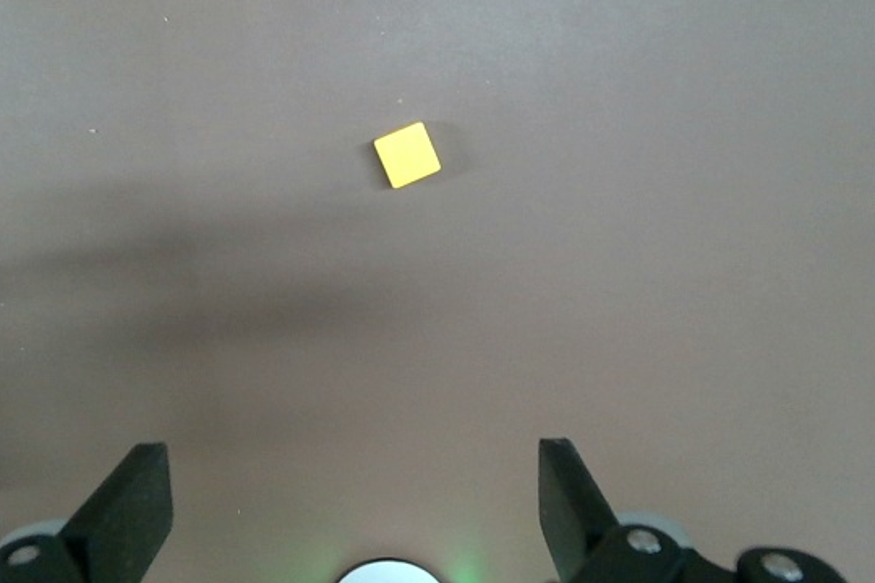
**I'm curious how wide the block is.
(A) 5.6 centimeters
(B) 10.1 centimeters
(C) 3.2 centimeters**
A

